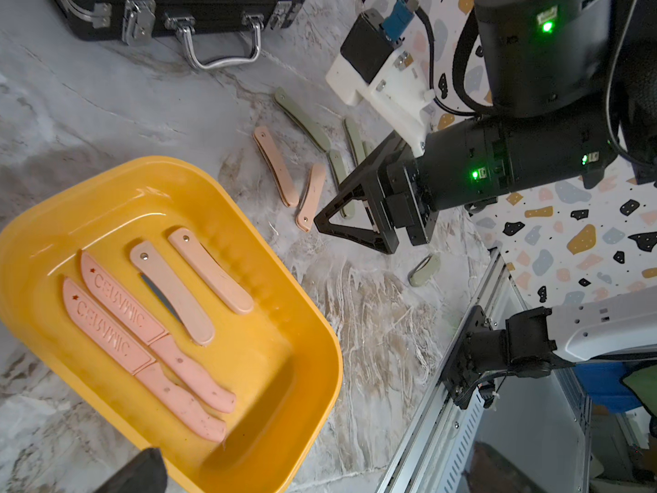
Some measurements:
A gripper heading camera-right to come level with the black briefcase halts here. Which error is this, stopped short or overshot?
overshot

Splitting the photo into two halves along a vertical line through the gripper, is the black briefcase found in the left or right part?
left

